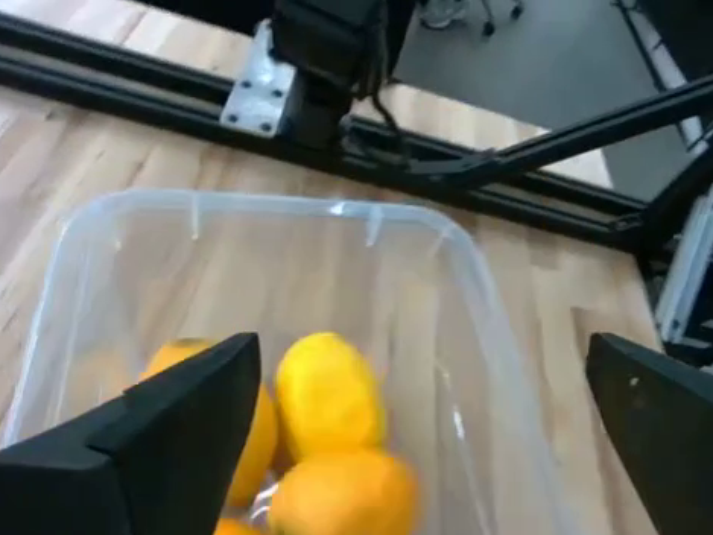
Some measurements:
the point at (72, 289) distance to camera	19.0cm
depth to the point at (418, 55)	230.6cm
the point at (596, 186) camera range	53.1cm
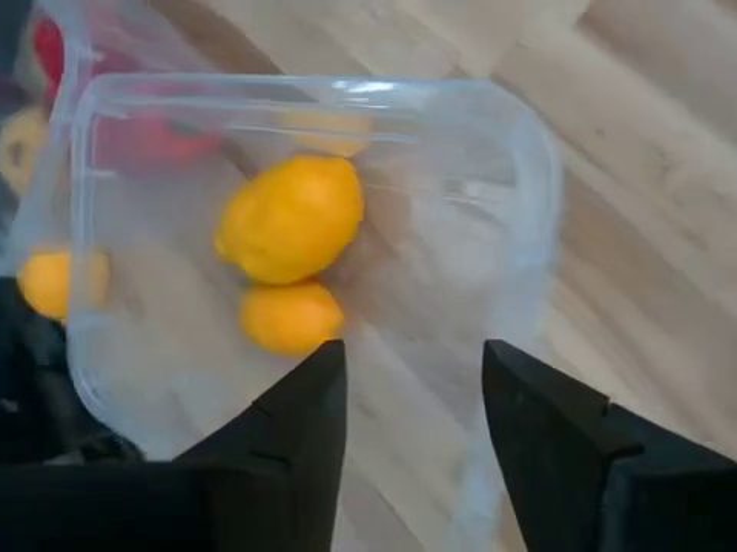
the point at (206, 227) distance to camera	44.4cm
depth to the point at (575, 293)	28.6cm
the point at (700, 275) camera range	25.3cm
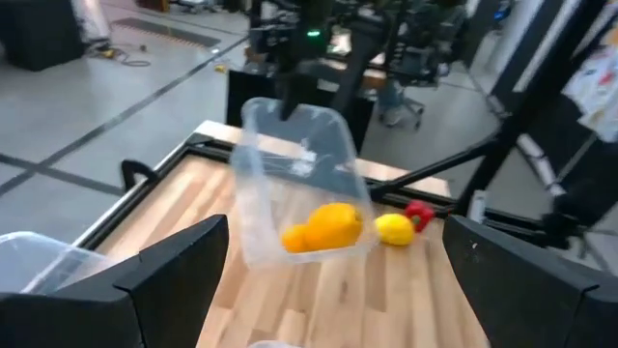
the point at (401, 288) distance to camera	61.0cm
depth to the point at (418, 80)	176.4cm
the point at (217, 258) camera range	9.7cm
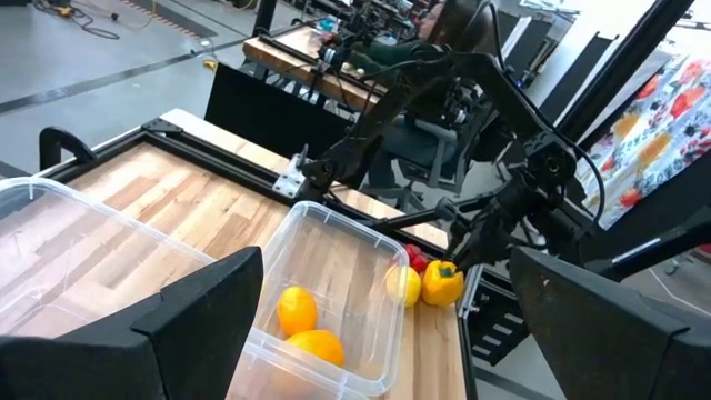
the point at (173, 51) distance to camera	336.7cm
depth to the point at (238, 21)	500.0cm
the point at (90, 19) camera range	316.4cm
